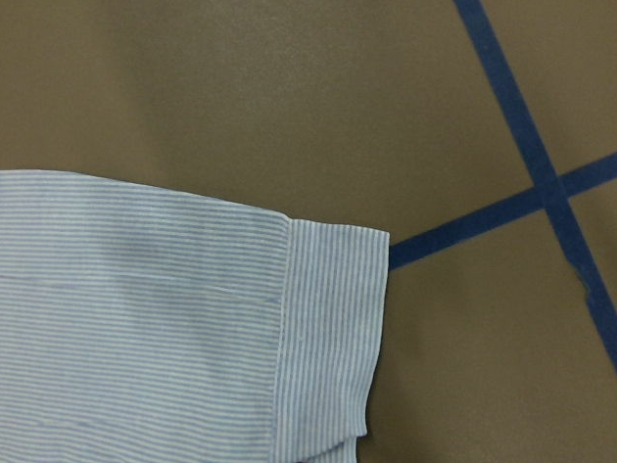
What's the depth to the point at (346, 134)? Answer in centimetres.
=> Its depth is about 20.1 cm.
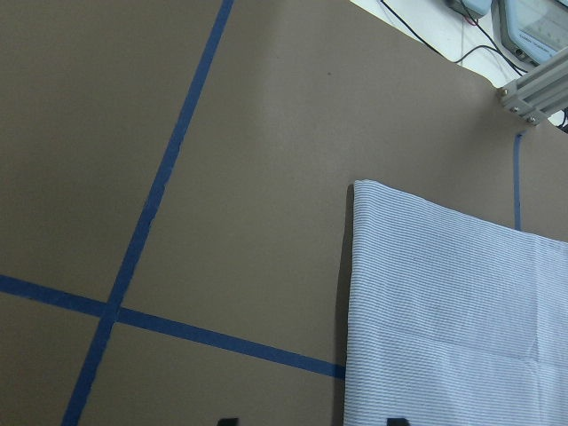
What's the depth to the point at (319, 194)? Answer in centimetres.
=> Its depth is about 37.8 cm.
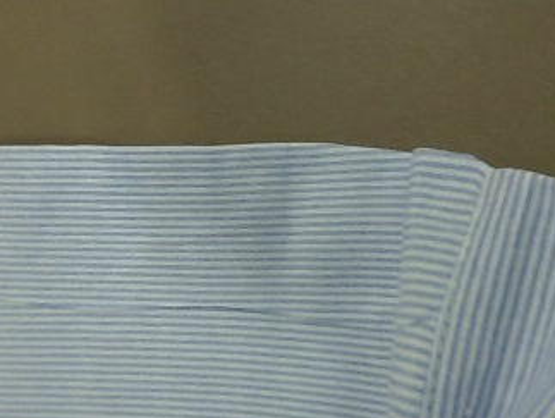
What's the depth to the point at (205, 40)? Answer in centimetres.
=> Its depth is about 25.9 cm.
